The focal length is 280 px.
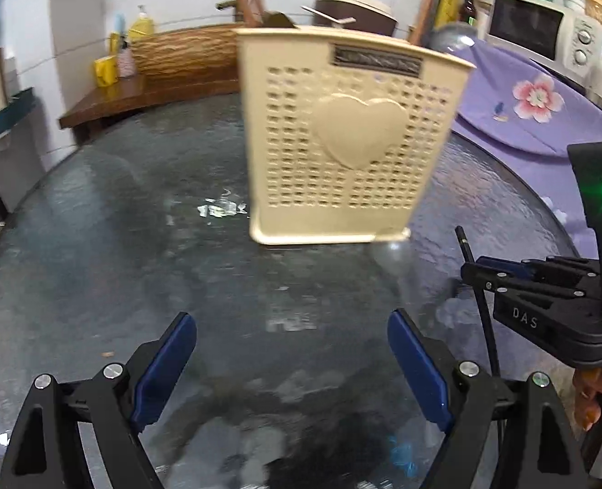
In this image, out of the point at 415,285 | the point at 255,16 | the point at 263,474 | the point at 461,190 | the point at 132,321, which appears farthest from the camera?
the point at 461,190

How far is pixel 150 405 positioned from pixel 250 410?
8.6 centimetres

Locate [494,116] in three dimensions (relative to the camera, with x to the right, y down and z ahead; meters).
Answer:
(0.538, -0.346, 0.575)

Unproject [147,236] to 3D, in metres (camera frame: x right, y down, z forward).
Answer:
(-0.135, -0.006, 0.222)

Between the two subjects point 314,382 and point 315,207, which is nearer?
point 314,382

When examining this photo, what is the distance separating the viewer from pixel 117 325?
162mm

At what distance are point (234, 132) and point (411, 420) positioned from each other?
0.394 metres

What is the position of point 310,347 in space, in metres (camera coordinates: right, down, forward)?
(0.006, 0.065, 0.168)

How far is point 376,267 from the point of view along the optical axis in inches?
8.45

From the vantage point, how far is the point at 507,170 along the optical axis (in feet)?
1.223

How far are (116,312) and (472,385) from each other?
21.2cm

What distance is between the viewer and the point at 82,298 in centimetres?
17.1

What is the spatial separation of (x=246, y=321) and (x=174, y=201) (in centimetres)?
15.3

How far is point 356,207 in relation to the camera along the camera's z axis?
202 mm

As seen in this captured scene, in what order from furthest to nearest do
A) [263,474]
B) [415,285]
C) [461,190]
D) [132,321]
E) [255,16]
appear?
[461,190] → [415,285] → [132,321] → [255,16] → [263,474]

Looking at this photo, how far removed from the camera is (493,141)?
1.833ft

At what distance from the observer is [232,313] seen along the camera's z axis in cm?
18.0

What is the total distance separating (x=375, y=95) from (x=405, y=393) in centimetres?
17.7

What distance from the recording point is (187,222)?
0.779ft

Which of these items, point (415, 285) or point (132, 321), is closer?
point (132, 321)

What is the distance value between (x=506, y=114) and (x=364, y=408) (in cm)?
81.0

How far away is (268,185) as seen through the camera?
7.20 inches

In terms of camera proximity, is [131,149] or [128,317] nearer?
[128,317]
